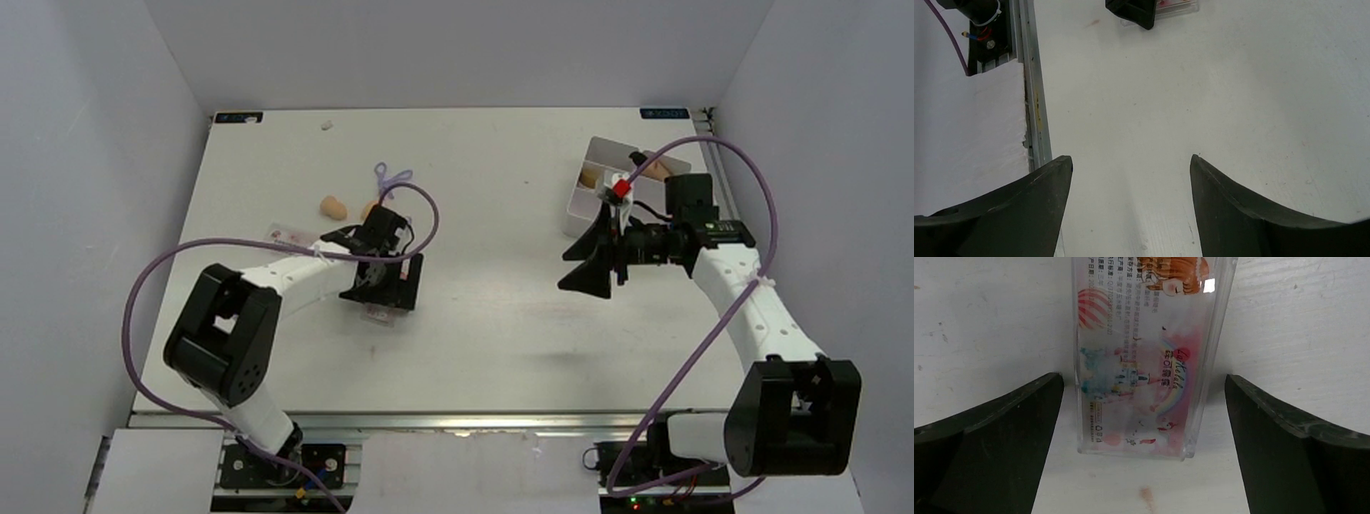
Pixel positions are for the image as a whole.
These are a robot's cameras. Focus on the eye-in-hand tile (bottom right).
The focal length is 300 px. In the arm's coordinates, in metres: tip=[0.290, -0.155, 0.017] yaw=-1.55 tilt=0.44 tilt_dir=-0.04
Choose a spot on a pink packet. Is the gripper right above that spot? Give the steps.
Pink packet: at (1144, 336)
Spot straight below the gripper: (1142, 380)
Error right in the picture ≈ 0.002 m
Error up in the picture ≈ 0.030 m
Picture right, in the arm's axes = (cos(yaw), sin(yaw)) = (cos(-1.55), sin(-1.55)) = (0.021, -1.000)
Picture up, in the arm's axes = (-sin(yaw), cos(yaw)) = (1.000, 0.021)
Move = error right × picture right + error up × picture up = 0.002 × (0.021, -1.000) + 0.030 × (1.000, 0.021) = (0.030, -0.001) m
New position = tip + move = (0.290, -0.155) + (0.030, -0.001) = (0.320, -0.156) m
Distance to move = √(0.030² + (-0.001)²) = 0.030 m
Lined up (within 0.02 m)? 0.030 ≥ 0.02, so no
